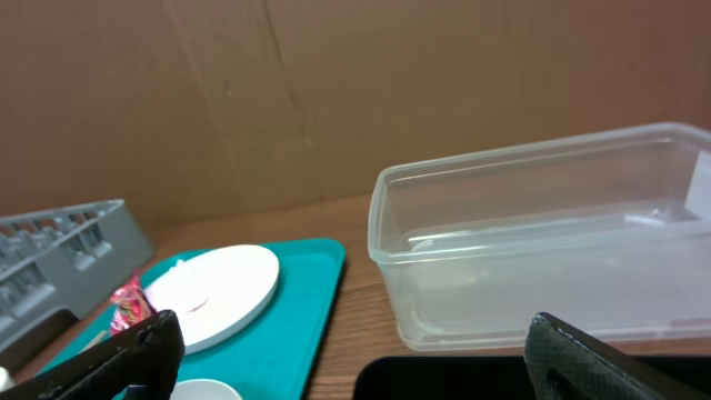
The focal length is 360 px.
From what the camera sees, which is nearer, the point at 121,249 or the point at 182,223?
the point at 121,249

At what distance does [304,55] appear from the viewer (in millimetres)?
550

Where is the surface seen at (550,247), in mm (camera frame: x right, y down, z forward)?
(135, 33, 244)

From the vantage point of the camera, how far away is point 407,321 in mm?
306

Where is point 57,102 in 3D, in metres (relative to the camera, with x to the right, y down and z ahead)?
(-0.513, -0.167, 0.621)

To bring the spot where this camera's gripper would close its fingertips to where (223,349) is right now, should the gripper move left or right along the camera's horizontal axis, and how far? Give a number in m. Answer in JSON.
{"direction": "left", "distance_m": 0.132}

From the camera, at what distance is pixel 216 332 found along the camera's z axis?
1.203ft

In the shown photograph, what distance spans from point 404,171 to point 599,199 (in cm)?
22.7

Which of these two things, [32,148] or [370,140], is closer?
[370,140]

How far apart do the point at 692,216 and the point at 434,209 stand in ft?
0.84

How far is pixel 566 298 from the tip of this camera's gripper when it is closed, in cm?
24.3

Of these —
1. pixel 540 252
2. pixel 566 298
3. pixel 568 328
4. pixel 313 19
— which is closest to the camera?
pixel 568 328

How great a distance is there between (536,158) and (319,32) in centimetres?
35.0

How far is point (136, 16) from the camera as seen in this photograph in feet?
1.78

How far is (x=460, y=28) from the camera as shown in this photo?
516 mm

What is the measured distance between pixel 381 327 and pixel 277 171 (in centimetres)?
37.8

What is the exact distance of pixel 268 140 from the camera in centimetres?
61.9

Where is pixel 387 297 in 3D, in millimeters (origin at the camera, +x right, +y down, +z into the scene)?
(37, 106, 388)

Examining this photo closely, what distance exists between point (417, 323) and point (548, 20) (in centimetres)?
46.3

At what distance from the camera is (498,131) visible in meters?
0.58

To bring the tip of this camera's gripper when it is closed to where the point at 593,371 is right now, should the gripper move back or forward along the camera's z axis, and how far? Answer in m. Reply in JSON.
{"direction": "back", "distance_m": 0.026}

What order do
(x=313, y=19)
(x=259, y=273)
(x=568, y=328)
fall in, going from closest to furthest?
(x=568, y=328)
(x=259, y=273)
(x=313, y=19)

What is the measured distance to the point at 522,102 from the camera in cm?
55.6

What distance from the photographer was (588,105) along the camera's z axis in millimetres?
549

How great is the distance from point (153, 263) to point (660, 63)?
83.0cm

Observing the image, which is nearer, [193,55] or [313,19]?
[313,19]

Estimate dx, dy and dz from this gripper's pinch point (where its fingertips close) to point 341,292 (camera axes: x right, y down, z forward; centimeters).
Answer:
(-1.2, 7.3, 31.8)
